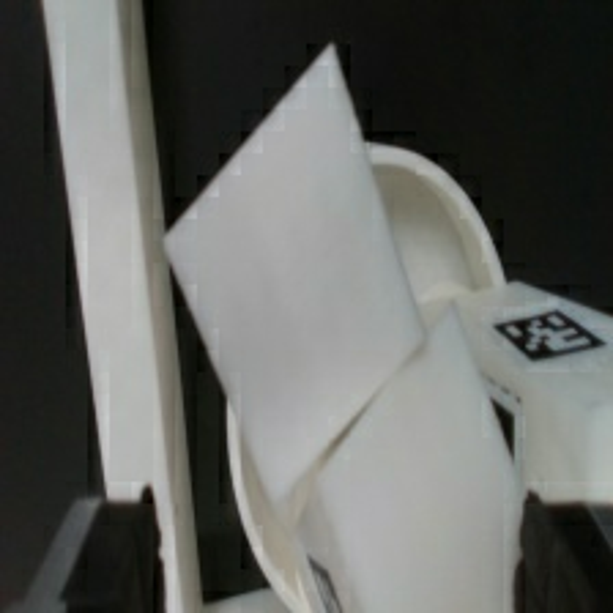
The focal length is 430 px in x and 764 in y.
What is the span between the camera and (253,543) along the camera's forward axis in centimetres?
17.6

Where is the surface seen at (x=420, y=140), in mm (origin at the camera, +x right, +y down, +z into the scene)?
(42, -35, 166)

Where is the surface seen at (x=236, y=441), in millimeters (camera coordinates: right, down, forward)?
(-30, 31, 172)

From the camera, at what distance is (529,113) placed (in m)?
0.169

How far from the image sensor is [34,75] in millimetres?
148

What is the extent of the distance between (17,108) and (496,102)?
17.3 centimetres

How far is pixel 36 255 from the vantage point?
0.511ft

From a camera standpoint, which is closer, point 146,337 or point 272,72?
point 146,337

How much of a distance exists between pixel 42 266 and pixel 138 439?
0.056 metres

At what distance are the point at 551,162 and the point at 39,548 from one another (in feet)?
0.721

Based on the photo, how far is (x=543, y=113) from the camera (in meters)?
0.169

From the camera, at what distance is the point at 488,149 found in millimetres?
169

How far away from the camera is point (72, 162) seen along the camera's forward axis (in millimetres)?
126

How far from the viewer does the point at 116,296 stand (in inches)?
5.17

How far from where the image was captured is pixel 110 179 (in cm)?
12.7

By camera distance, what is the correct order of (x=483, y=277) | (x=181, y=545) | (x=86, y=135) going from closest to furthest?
1. (x=86, y=135)
2. (x=181, y=545)
3. (x=483, y=277)

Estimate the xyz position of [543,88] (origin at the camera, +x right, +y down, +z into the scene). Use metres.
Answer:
(0.090, -0.046, 0.168)

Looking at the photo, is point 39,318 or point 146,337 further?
point 39,318

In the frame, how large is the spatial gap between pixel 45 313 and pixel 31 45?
0.053 metres

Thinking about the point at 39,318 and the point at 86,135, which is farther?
the point at 39,318

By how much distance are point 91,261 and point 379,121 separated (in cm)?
10.2

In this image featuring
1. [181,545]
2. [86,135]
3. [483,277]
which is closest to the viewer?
[86,135]

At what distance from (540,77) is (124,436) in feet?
0.548
